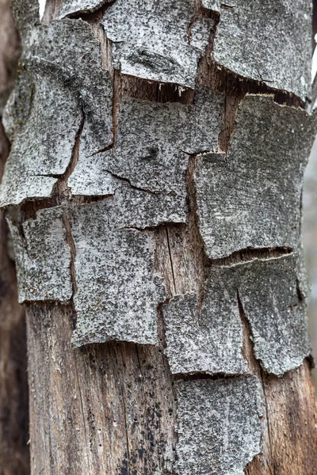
### Give me the depth of the dark crevice in trunk seen at (251, 255). (in cm)
Somewhere near 41.1 centimetres.

### Taking 60 centimetres as the threshold, is the gray bark flake seen at (152, 153) beyond it from the camera? (Y/N)
N

### I'd like the distance from the camera to point (131, 135). (in cm)
Approximately 39.8 centimetres.

### How far away from the viewer does point (295, 148) sit? (in cm)
Roughly 43.1 centimetres from the viewpoint.

### Checking: how far is point (101, 200) from my camera right now? (in cm)
About 39.8 centimetres from the camera.

### Checking: how far is point (287, 277) from my camera right now? (in cm)
The camera is 42.3 centimetres from point (287, 277).

### If I drew a straight line from the dark crevice in trunk seen at (251, 255) to the gray bark flake seen at (152, 153), how long would it be? (in cm)
It comes to 9.1 centimetres.

